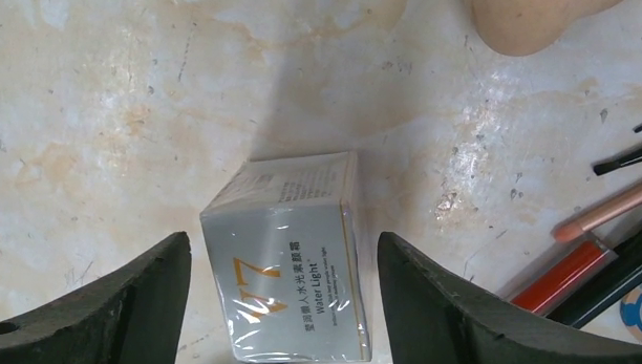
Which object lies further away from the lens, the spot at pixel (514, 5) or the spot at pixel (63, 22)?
The spot at pixel (63, 22)
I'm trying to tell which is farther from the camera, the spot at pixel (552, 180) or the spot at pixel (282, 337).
The spot at pixel (552, 180)
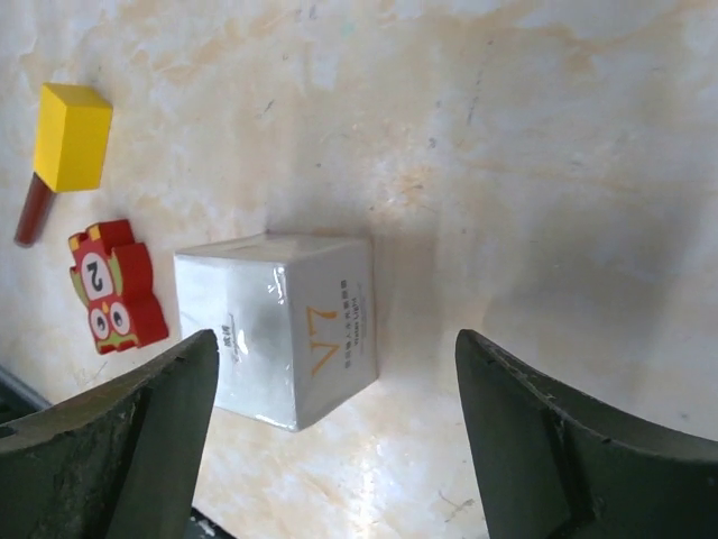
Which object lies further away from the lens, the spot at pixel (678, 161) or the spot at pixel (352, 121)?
The spot at pixel (352, 121)
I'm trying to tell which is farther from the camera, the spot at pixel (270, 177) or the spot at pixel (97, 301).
The spot at pixel (97, 301)
